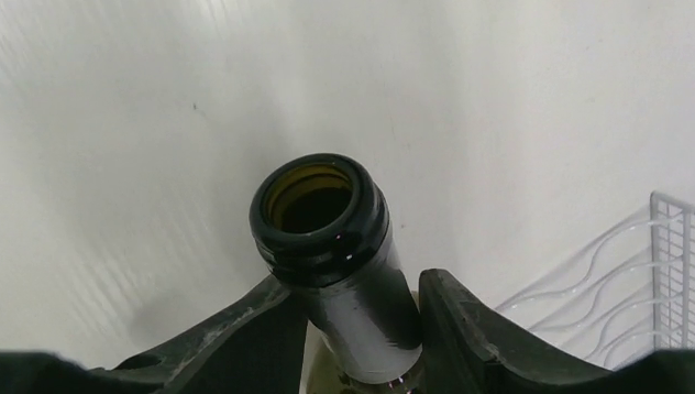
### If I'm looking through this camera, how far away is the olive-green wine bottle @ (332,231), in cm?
About 9.9cm.

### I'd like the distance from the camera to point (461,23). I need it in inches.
About 8.5in.

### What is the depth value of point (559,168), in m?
About 0.276m.

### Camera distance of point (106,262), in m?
About 0.205m.

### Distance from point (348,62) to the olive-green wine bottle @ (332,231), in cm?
About 12.6cm.

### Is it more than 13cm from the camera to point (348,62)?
Yes.

